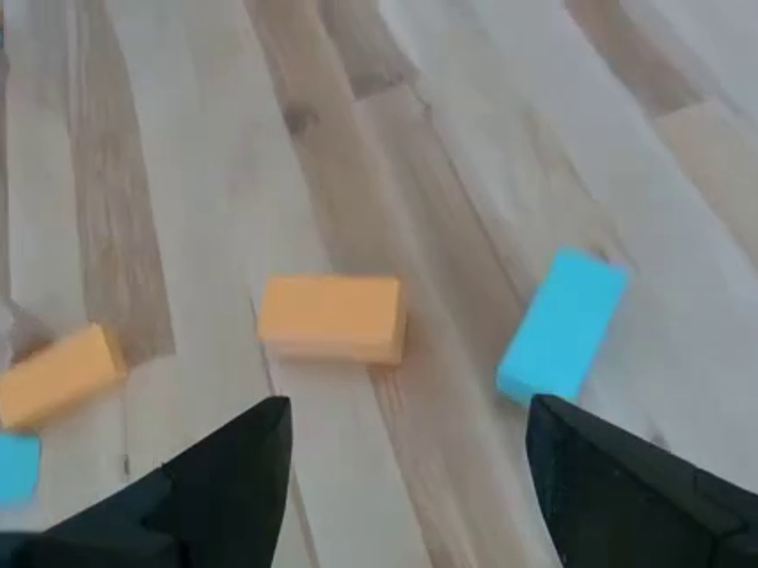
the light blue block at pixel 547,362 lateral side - Right.
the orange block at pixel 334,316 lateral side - Left.
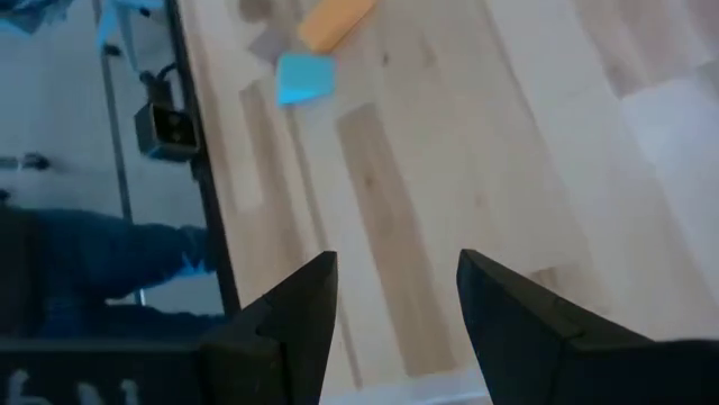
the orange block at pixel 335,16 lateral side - Left.
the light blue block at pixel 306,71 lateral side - Left.
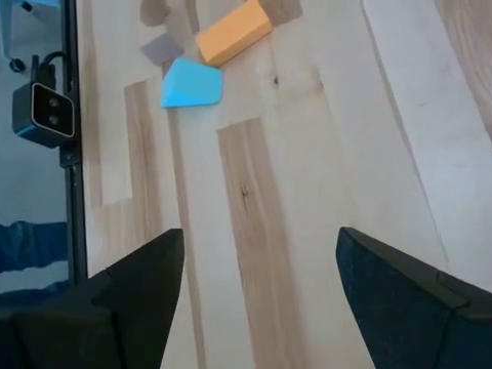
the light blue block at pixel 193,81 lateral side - Left.
